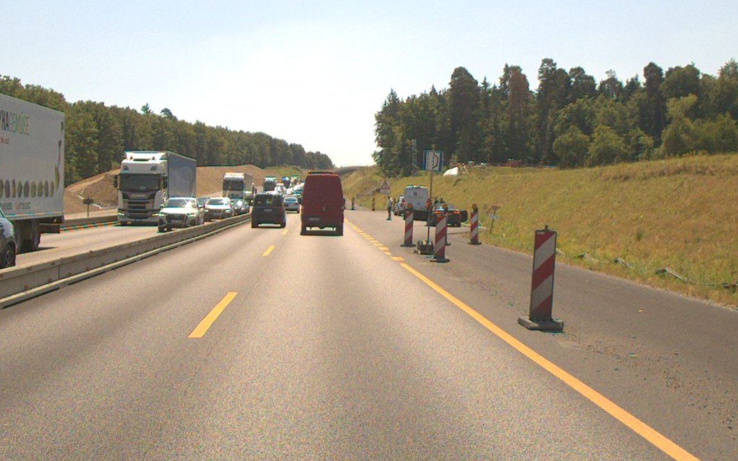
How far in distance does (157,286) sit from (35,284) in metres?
2.78

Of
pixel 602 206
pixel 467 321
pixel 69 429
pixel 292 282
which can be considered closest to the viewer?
pixel 69 429

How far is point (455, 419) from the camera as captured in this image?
24.8 feet

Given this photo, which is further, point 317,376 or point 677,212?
point 677,212

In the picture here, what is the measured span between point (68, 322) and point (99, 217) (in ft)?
144

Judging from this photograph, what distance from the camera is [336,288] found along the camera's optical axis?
1860 cm

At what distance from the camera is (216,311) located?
14651 millimetres

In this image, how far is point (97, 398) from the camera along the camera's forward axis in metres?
8.22

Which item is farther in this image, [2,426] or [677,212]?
[677,212]

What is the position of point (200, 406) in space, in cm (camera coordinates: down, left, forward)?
(128, 129, 794)

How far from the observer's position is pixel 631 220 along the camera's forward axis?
37.3 metres

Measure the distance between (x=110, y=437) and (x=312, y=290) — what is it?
446 inches

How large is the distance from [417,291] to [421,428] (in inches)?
432

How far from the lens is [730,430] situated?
7.34 m

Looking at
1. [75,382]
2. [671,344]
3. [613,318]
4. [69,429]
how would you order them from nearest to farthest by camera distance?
1. [69,429]
2. [75,382]
3. [671,344]
4. [613,318]

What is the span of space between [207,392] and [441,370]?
7.78 ft

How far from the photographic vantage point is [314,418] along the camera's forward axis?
299 inches

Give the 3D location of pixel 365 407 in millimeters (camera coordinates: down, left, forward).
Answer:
(1293, 29, 8002)

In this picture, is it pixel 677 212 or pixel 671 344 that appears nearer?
pixel 671 344

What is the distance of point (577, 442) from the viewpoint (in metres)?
6.91

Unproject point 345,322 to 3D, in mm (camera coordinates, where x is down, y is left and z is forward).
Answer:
(1137, 305, 13439)

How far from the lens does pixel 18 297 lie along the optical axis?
50.0 feet

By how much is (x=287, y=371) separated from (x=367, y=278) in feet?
38.1
